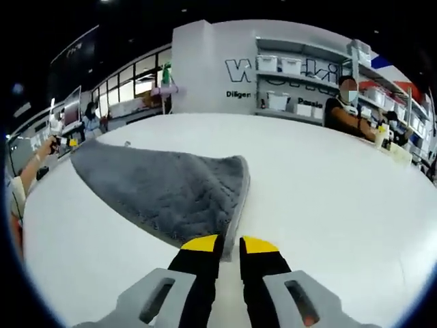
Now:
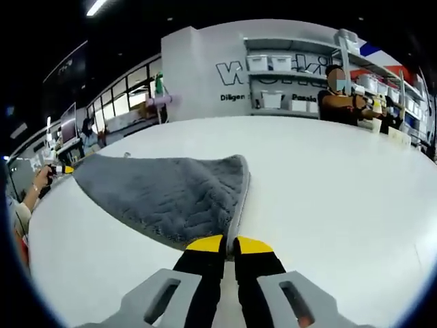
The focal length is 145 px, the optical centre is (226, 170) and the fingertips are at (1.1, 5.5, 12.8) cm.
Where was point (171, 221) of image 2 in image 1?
[169, 217]
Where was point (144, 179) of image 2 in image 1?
[143, 171]
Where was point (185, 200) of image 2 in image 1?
[184, 197]
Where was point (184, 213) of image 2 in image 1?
[182, 210]
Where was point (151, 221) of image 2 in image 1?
[149, 216]
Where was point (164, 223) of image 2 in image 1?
[161, 219]
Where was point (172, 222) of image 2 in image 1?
[170, 218]
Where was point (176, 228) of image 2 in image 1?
[173, 225]
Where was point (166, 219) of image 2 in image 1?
[164, 214]
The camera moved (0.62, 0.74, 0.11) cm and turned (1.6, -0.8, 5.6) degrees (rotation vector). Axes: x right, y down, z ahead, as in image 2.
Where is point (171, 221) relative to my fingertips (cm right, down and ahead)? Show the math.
Match in image 1: (169, 217)
Lens distortion: small
Corrected for the turn = (169, 217) rotated by (-1.6, 0.8, -5.6) degrees = (176, 227)
Parallax in y = 227 - 221 = 6 px, too small to triangulate
Estimated depth ≈ 14.4 cm
Right of the camera ≈ -6.0 cm
Down from the camera ≈ 5.6 cm
From the fingertips = (right, down, depth) - fingertips = (-6.0, 5.6, 14.4) - (1.1, 5.5, 12.8) = (-7.1, 0.1, 1.6) cm
If I closed now, would that point be between the fingertips? no
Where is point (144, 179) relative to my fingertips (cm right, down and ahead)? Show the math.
Match in image 1: (143, 171)
Lens distortion: too large to triangulate
Estimated depth ≈ 21.6 cm
Right of the camera ≈ -13.9 cm
Down from the camera ≈ 1.5 cm
From the fingertips = (right, down, depth) - fingertips = (-13.9, 1.5, 21.6) - (1.1, 5.5, 12.8) = (-15.0, -4.0, 8.8) cm
If I closed now, would that point be between the fingertips? no
